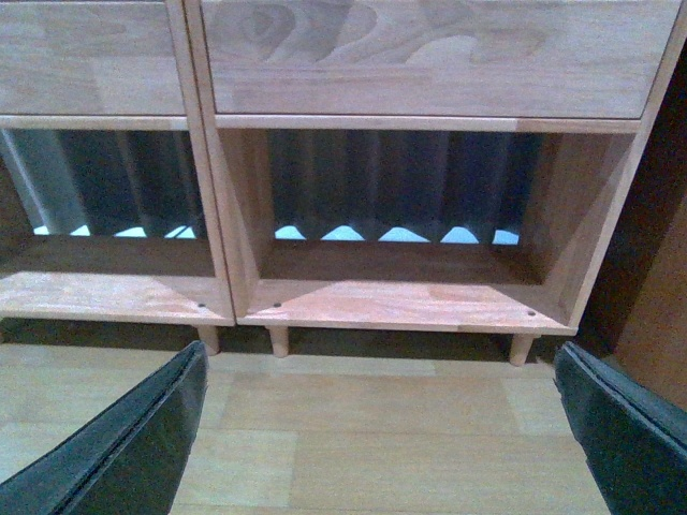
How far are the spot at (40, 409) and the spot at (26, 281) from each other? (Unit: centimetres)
27.8 centimetres or so.
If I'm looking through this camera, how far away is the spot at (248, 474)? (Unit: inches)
It's about 25.2 inches away.
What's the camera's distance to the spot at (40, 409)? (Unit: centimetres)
That's 72.7 centimetres.
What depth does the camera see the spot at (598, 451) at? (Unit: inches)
Somewhere near 3.4 inches.
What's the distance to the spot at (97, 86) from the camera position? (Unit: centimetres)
The camera is 54.2 centimetres from the spot at (97, 86).
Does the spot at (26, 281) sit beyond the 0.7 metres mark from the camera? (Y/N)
Y.
